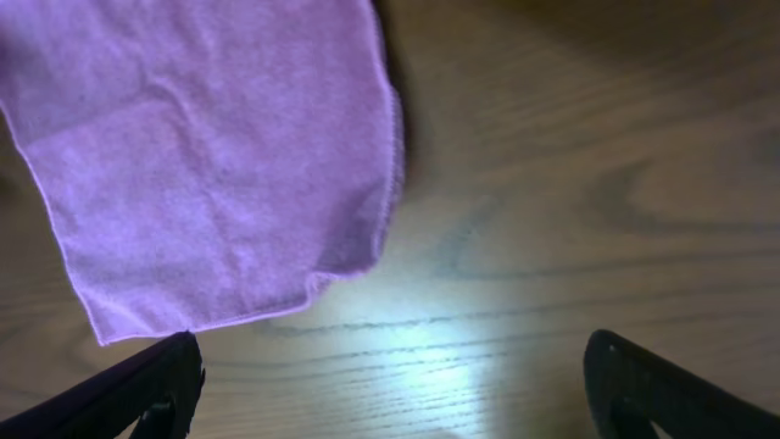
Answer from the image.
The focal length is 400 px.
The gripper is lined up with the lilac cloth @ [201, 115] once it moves 12.3cm to the left and 2.5cm up.
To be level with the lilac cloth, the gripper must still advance 19.2cm.
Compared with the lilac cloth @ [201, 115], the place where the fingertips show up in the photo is lower.
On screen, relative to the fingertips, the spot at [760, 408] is lower.
